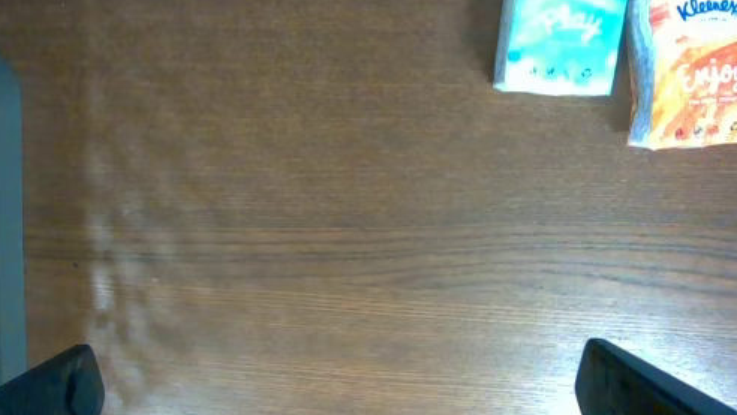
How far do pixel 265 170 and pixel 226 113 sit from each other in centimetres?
3.9

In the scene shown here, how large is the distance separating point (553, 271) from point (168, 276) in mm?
231

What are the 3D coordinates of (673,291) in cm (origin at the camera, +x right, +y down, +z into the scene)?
(17.5, 4.8, 28.8)

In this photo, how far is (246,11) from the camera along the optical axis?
0.865ft

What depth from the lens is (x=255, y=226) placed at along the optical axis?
0.288 metres

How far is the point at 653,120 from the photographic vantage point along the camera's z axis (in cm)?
24.0

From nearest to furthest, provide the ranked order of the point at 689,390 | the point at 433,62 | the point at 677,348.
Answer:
the point at 689,390
the point at 433,62
the point at 677,348

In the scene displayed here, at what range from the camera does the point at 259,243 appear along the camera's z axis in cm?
29.0

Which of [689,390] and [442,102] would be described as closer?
[689,390]

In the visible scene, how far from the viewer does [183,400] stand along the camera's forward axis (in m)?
0.314

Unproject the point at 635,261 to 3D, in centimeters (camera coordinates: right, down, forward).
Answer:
(15.2, 3.1, 28.5)

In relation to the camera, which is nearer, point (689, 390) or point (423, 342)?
point (689, 390)

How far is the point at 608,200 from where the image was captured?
0.279m

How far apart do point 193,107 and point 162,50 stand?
0.119 ft

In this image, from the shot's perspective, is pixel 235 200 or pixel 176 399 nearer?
pixel 235 200

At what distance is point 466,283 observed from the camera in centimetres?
29.1

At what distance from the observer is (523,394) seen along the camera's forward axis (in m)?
0.305

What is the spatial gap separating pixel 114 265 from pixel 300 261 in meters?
0.118

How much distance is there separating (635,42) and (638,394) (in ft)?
0.713

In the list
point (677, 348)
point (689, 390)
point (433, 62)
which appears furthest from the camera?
point (677, 348)

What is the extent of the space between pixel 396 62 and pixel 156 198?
16.2 centimetres

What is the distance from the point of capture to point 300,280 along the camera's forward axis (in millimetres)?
294

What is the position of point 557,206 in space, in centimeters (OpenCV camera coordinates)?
(10.7, -0.1, 28.0)
